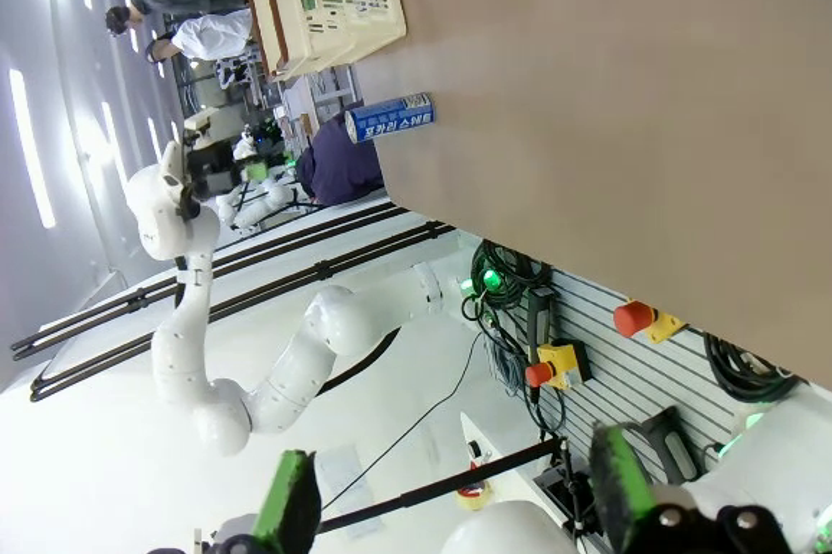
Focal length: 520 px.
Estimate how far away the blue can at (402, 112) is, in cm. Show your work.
Real span ≈ 14.0 cm
Opposite edges: (348, 128), (434, 104)
Apparent span = sqrt((434 - 348)^2 + (128 - 104)^2) = 89 px
Depth = focal length * real span / apparent span = 520 * 14.0 / 89 = 81.8 cm
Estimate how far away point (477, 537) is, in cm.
38.1
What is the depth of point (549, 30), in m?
0.453
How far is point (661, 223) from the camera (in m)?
0.418
